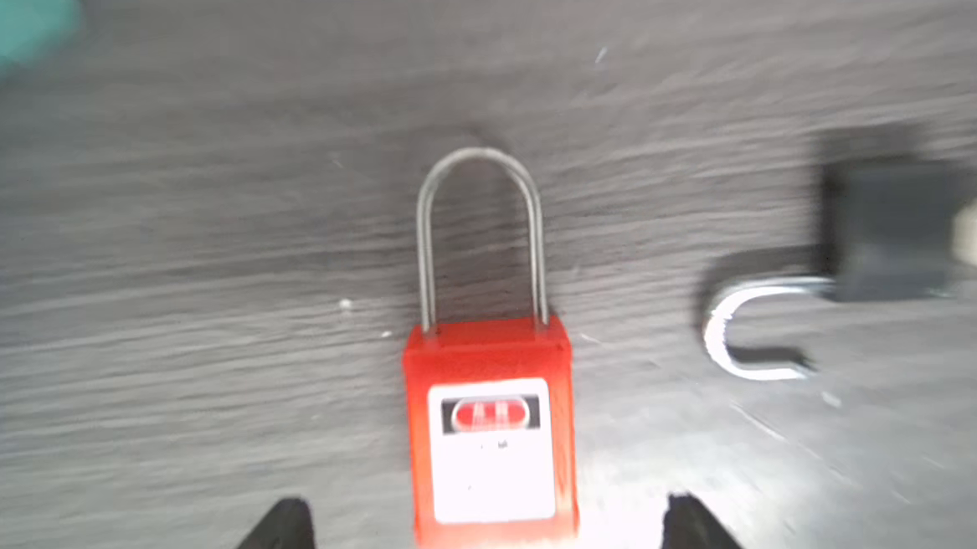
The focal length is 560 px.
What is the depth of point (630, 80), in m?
0.141
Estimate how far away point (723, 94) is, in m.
0.142
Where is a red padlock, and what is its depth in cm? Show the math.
Position in the image: (486, 371)
Edges: (404, 352), (569, 341)
Apparent size = √((569 - 404)² + (352 - 341)²) = 165 px
Actual size ≈ 3.7 cm
Distance = focal length × actual size / apparent size = 560 × 3.7 / 165 = 12.6 cm
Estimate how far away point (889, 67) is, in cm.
14.1
